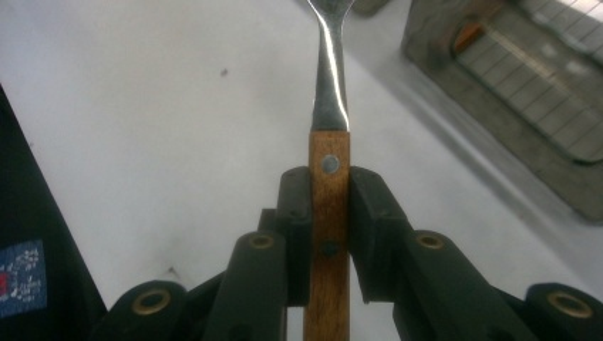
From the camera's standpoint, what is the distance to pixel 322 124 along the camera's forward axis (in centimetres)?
8.9

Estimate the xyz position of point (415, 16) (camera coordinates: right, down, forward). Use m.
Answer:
(0.063, -0.085, 0.169)

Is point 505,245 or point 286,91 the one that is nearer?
point 505,245

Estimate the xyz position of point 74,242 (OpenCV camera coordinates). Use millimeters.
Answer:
(-148, 47, 201)

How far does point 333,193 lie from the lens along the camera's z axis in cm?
8.7

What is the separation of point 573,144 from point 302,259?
18.8 centimetres

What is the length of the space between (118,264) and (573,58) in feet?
1.003

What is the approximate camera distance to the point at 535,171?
16.8 cm

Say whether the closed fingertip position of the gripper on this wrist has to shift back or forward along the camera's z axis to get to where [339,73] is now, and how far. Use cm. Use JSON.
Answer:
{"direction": "back", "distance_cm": 2.2}

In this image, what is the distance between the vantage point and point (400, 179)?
18.2 cm

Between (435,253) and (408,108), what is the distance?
0.480 feet

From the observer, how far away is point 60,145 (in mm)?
222

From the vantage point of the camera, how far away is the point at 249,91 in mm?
212

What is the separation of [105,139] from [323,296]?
0.204 metres

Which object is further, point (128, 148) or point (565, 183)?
point (128, 148)

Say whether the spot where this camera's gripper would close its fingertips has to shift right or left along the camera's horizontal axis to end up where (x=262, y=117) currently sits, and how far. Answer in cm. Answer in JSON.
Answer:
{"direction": "left", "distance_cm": 3.4}

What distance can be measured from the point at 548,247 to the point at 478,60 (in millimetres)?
116

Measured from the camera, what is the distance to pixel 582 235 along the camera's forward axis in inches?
6.31

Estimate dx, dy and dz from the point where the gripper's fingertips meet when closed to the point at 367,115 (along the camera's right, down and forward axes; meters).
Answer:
(0.033, -0.041, 0.083)

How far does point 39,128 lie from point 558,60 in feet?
1.166

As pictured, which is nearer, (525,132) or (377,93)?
(525,132)

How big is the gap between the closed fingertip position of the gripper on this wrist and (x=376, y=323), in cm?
9.6

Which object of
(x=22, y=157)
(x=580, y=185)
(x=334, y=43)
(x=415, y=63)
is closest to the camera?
(x=334, y=43)

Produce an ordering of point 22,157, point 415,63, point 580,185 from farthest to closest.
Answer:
point 22,157
point 415,63
point 580,185

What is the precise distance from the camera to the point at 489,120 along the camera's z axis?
0.173 metres

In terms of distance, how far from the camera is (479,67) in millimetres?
191

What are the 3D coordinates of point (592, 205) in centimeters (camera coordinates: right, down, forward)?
(14.8, 1.8, 15.6)
